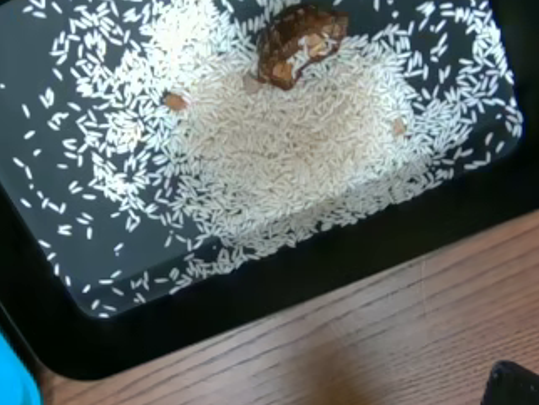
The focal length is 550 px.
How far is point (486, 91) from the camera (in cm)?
25.8
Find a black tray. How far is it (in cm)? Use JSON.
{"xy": [84, 345], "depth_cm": 28.7}
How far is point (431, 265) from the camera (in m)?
0.290
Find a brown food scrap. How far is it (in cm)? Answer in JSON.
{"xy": [308, 27], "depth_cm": 22.9}
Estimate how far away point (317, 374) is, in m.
0.314
